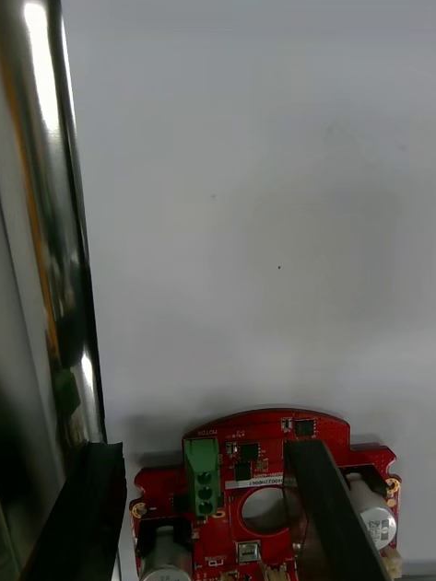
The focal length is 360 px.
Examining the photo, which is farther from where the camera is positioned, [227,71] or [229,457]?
[229,457]

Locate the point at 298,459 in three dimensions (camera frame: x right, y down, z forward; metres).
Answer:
(0.020, 0.043, 0.093)

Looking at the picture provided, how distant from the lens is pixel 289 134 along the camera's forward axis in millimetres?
87

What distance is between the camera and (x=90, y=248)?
9.2 cm

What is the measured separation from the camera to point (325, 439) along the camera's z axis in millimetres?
118

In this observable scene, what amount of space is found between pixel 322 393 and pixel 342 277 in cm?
3.9

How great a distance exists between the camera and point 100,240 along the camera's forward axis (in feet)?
0.301

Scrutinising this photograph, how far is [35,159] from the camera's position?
0.080 m

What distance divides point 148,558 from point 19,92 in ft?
0.426

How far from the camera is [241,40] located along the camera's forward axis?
78 millimetres

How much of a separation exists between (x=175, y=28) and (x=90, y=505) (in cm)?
10.6

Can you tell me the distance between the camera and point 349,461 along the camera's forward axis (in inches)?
4.76

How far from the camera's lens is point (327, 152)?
0.292ft

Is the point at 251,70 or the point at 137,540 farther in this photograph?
the point at 137,540

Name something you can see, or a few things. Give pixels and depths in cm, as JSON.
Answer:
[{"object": "circuit board", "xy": [244, 439], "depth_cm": 11.5}]

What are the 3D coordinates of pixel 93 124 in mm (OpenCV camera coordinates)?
(-29, -38, 81)

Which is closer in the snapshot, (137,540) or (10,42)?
(10,42)

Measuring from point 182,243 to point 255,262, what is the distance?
0.020 m
